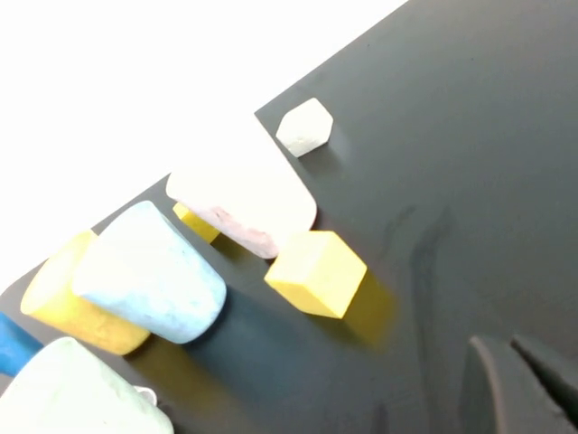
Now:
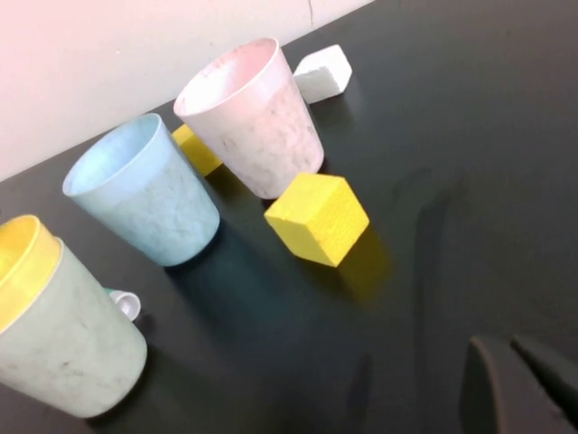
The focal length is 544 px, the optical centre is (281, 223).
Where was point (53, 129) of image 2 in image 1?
[68, 215]
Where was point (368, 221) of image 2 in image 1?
[365, 268]
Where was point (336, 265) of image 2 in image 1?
[341, 316]
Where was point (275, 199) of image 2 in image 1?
[274, 259]
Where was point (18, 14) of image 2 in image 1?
[19, 117]
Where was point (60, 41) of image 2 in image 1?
[61, 134]
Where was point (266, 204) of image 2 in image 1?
[269, 264]
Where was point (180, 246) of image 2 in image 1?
[195, 317]
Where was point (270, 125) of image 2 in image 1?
[258, 191]
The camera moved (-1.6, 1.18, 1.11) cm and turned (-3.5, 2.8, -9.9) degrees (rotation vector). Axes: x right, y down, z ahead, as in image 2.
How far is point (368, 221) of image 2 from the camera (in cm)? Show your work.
In image 1: (365, 268)
Lens distortion: small
Without the rotation = (365, 268) rotated by (3.5, -2.8, 9.9) degrees = (332, 246)
Shift in x = 332 - 368 = -36 px
Pixels from centre = 332 - 281 = 51 px
Depth = (focal length * move right - pixels from centre * move ahead) / shift = (544 * (-1.6) - 51 * 1.11) / (-36) = (-870.4 - 56.61) / (-36) = -927.01 / (-36) = 25.8 cm
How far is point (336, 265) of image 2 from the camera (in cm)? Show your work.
In image 1: (341, 316)
Lens distortion: small
Without the rotation = (341, 316) rotated by (3.5, -2.8, 9.9) degrees = (300, 289)
Shift in x = 300 - 336 = -36 px
Pixels from centre = 300 - 281 = 19 px
Depth = (focal length * move right - pixels from centre * move ahead) / shift = (544 * (-1.6) - 19 * 1.11) / (-36) = (-870.4 - 21.09) / (-36) = -891.49 / (-36) = 24.8 cm
